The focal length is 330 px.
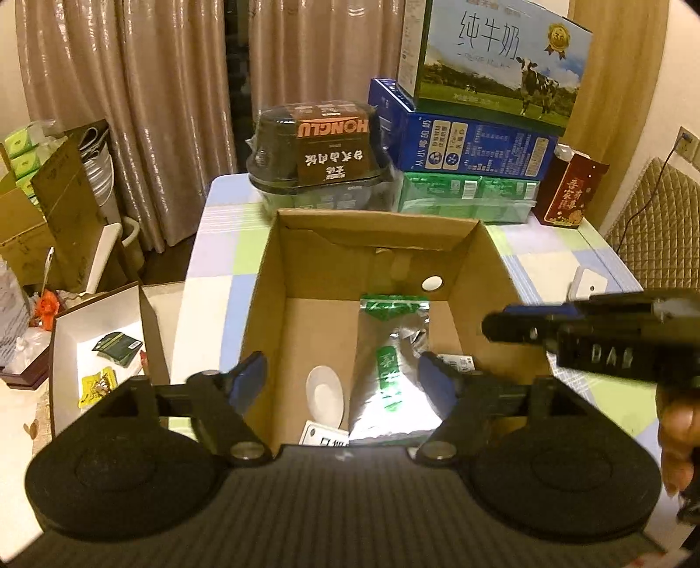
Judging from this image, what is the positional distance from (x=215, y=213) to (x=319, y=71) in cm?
103.5

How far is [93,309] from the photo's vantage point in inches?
22.62

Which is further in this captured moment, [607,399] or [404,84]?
[404,84]

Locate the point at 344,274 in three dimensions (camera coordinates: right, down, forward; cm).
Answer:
(0.0, -0.4, 36.7)

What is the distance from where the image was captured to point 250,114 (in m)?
1.321

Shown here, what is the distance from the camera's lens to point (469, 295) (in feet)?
1.123

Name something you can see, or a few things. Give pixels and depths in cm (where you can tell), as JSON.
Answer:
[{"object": "small white spoon-like dish", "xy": [324, 390], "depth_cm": 30.0}, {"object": "open cardboard box", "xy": [271, 270]}, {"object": "blue carton", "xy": [463, 144], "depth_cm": 42.6}, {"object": "milk case", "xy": [498, 61], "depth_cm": 32.9}, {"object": "red box", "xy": [568, 192], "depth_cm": 48.9}, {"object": "black HONGLU food tray", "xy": [320, 148], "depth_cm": 39.7}]

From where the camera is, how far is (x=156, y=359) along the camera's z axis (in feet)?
1.810

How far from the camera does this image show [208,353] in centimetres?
33.6

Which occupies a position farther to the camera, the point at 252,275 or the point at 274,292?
the point at 252,275

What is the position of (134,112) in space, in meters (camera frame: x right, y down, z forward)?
(-0.906, -0.714, 1.056)

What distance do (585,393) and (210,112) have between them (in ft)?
4.986

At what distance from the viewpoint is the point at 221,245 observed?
1.501 ft

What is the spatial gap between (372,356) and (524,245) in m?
0.384

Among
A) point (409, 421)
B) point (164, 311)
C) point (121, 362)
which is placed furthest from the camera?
point (164, 311)

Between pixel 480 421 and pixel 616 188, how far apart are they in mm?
1252

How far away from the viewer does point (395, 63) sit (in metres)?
1.198

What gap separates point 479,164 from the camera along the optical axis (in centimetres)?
45.2
